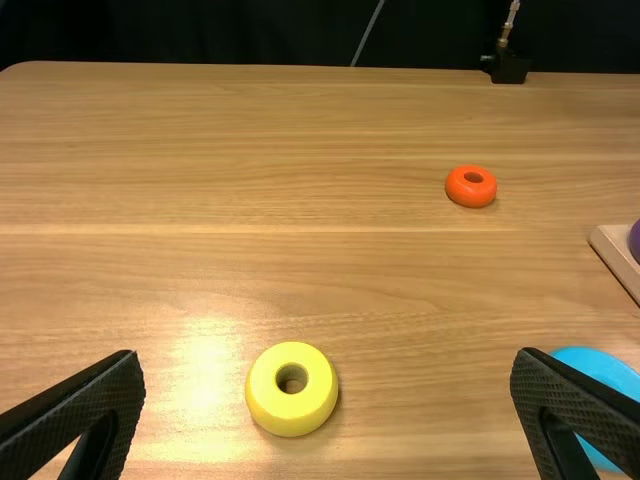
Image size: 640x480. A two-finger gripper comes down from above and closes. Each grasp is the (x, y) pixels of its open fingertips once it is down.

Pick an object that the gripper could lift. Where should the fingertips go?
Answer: [[433, 181], [506, 203]]

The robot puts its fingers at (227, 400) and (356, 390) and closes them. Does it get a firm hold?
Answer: Yes

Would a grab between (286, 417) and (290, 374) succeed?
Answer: No

